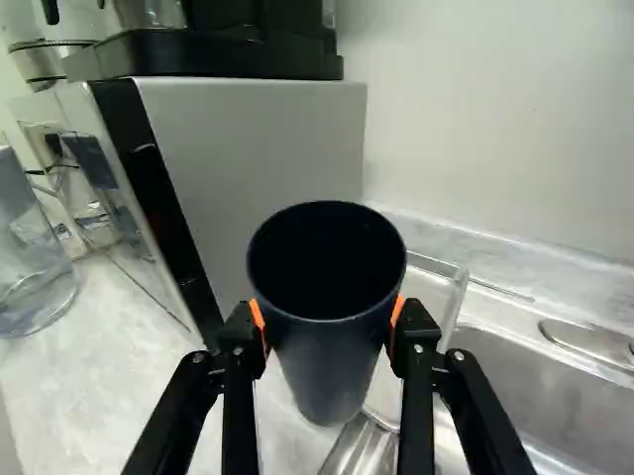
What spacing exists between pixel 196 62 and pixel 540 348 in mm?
526

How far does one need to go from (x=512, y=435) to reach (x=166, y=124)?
0.857 ft

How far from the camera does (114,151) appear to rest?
15.7 cm

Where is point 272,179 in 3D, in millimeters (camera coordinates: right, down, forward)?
(-61, -79, 275)

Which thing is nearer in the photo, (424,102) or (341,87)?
(341,87)

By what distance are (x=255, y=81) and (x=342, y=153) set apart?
180 mm

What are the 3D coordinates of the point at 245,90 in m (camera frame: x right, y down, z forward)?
(-0.073, -0.144, 0.214)

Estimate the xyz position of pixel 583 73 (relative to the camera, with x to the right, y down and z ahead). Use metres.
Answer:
(0.334, -0.225, 0.285)

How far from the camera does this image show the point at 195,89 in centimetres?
18.1

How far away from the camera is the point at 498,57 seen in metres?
0.33

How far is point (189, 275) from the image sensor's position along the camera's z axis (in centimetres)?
22.8

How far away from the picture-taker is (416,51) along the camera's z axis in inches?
14.79

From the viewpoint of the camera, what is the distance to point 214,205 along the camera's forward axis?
225 mm

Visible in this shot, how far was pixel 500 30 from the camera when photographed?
1.021 feet

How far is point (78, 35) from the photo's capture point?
0.29m

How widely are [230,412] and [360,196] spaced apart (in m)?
0.43

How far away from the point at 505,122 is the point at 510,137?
0.078ft

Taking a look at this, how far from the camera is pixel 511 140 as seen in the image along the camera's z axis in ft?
1.18

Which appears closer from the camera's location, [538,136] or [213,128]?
[213,128]

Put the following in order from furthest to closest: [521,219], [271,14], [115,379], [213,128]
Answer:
[521,219] > [115,379] > [271,14] > [213,128]

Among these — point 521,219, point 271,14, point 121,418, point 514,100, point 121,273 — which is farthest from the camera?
point 121,273

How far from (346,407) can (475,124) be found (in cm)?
44.1

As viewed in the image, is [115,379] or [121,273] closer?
[115,379]
